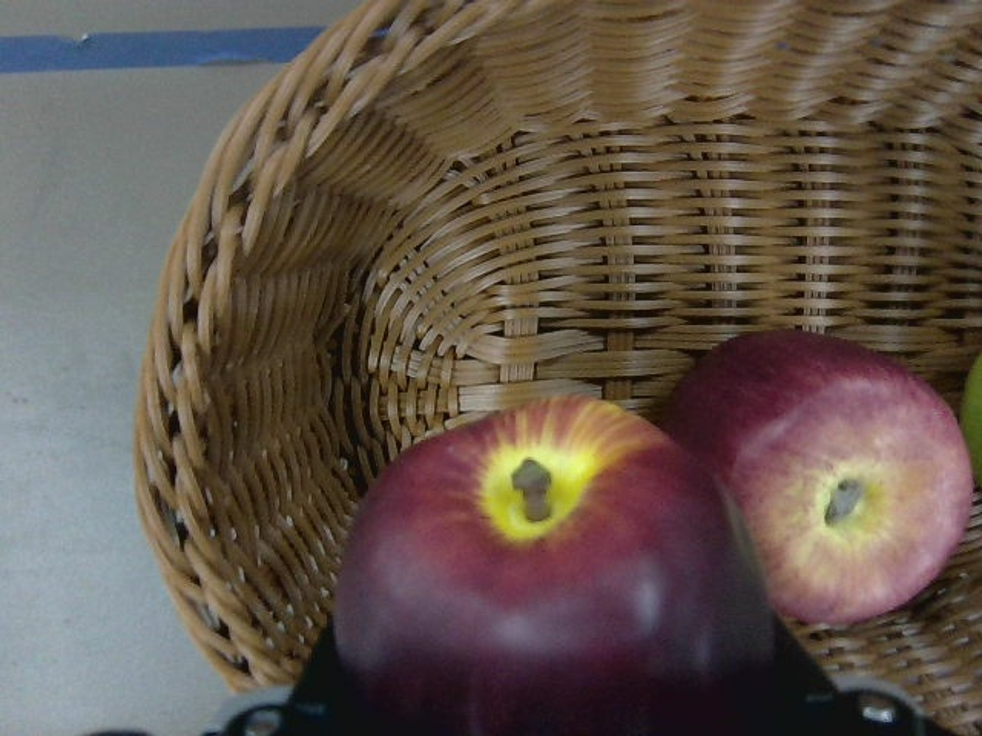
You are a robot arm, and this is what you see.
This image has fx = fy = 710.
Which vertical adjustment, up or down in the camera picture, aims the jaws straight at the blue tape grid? Nudge it up.
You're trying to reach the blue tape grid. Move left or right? I'm going with left.
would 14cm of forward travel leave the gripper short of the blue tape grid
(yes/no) No
